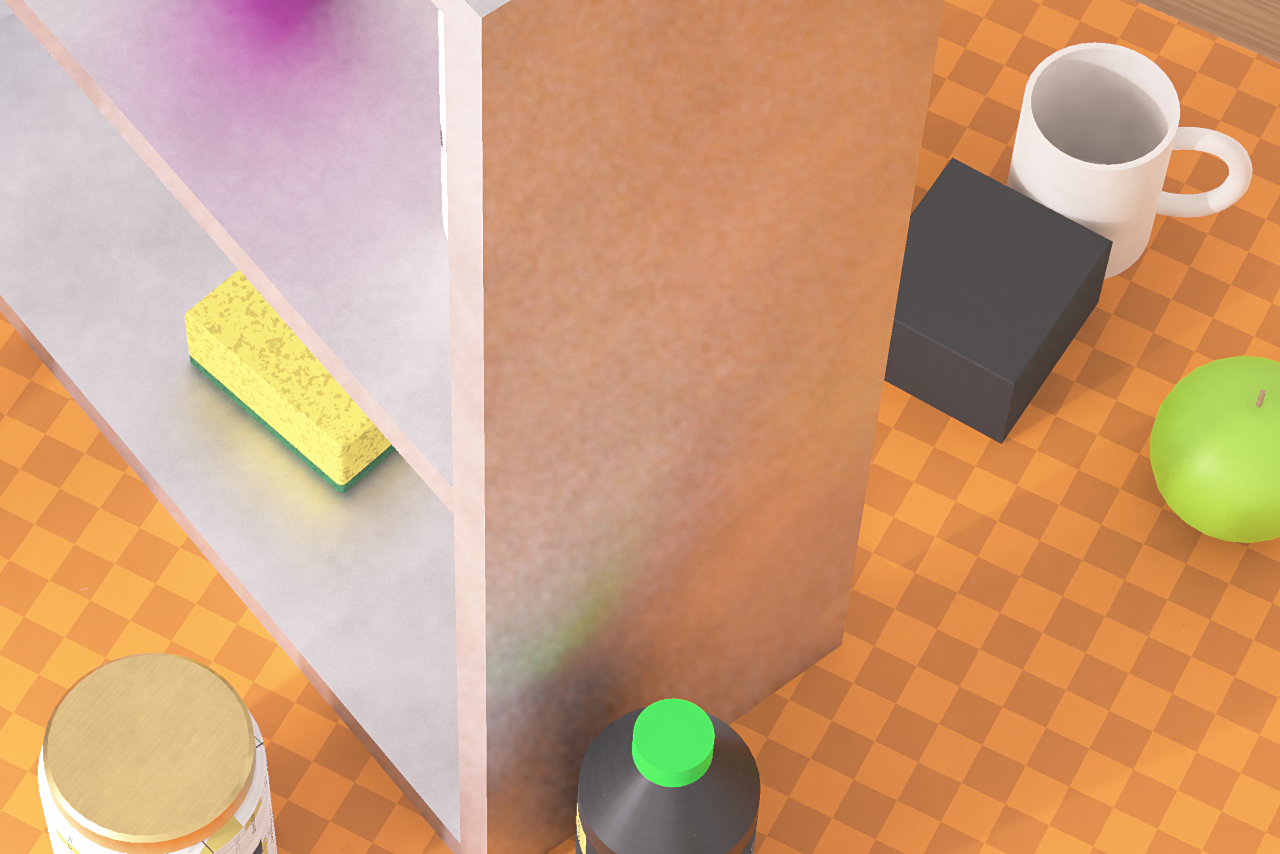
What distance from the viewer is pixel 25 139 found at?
5.706 feet

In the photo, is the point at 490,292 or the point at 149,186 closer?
the point at 490,292

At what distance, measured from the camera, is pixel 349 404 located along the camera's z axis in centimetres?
163.1

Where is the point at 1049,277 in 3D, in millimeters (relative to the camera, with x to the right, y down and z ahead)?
(174, -63, 1680)

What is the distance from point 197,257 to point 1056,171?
14.59 inches

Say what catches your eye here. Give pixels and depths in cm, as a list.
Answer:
- bottle [667,785]: 146.3 cm
- box [989,298]: 167.3 cm

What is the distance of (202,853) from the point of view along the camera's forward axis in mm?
1468

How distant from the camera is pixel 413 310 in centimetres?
136.5

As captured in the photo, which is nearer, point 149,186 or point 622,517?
point 622,517

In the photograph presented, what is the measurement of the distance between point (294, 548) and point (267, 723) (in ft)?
0.24

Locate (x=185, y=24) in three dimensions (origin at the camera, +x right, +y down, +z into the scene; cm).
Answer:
(-16.3, -14.5, 142.5)

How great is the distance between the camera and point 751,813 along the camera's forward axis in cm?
149.1

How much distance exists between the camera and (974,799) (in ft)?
5.28

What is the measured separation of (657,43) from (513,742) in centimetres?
40.0

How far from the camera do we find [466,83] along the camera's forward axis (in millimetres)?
1114

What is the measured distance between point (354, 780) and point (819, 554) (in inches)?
8.48

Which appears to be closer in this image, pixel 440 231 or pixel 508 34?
pixel 508 34

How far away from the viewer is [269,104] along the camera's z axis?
1.41m
